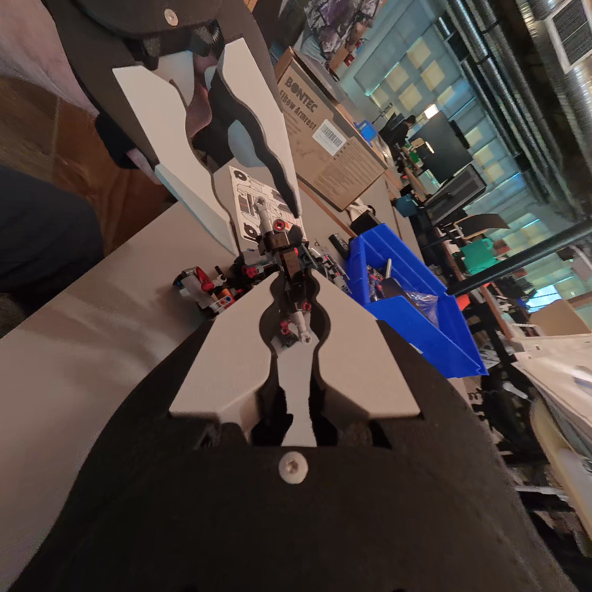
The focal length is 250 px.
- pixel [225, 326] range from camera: 91 mm.
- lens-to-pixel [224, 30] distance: 135 mm.
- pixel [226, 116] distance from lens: 164 mm.
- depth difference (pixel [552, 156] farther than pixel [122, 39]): 4746 mm.
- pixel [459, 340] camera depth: 528 mm.
